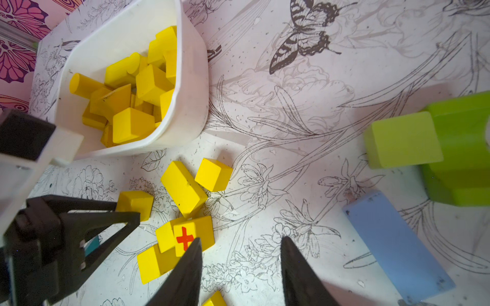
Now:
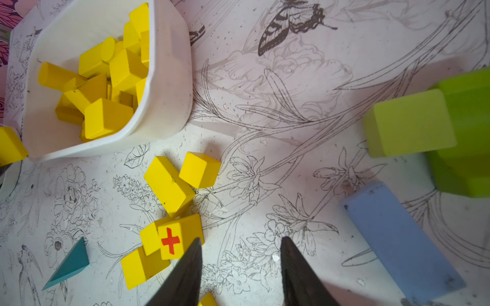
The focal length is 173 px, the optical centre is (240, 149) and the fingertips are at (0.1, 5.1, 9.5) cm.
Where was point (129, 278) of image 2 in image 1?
[143, 273]
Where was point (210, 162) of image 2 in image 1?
[224, 168]
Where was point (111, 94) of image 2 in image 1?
[134, 103]
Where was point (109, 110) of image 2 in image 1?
[135, 118]
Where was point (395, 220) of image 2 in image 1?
[392, 226]
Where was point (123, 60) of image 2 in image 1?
[149, 74]
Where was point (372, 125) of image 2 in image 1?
[371, 140]
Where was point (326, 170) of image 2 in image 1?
[330, 179]
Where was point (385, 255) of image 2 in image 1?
[383, 258]
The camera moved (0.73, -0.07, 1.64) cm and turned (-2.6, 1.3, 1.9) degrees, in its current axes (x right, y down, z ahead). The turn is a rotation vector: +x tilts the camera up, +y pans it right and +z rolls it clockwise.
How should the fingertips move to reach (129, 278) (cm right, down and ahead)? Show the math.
Same point in image 1: (143, 273)
Lens distortion: small
Without the rotation = (143, 273) rotated by (2.6, -1.3, -1.9) degrees = (145, 266)
Parallax in x = 145 − 129 = 16 px
Pixels from centre = 145 − 240 = -95 px
Depth = (focal length × move right − pixels from centre × move ahead) ÷ parallax = (173 × 0.73 − (-95) × 1.64) ÷ 16 = (126.29 − (-155.8)) ÷ 16 = 282.09 ÷ 16 = 17.6 cm
Right of the camera ≈ -11.4 cm
Down from the camera ≈ 12.3 cm
Offset = (right, down, depth) − fingertips = (-11.4, 12.3, 17.6) − (0.1, 5.1, 9.5) = (-11.5, 7.2, 8.1) cm
If I closed now, would that point be between the fingertips? no
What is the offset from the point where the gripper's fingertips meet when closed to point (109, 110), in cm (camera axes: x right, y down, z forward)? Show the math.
Same point in image 1: (135, 118)
Lens distortion: small
Without the rotation = (135, 118) rotated by (2.6, -1.3, -1.9) degrees = (127, 113)
Parallax in x = 127 − 109 = 18 px
Pixels from centre = 127 − 240 = -113 px
Depth = (focal length × move right − pixels from centre × move ahead) ÷ parallax = (173 × 0.73 − (-113) × 1.64) ÷ 18 = (126.29 − (-185.32)) ÷ 18 = 311.61 ÷ 18 = 17.3 cm
Right of the camera ≈ -13.2 cm
Down from the camera ≈ -3.7 cm
Offset = (right, down, depth) − fingertips = (-13.2, -3.7, 17.3) − (0.1, 5.1, 9.5) = (-13.3, -8.8, 7.8) cm
If I closed now, would that point be between the fingertips? no
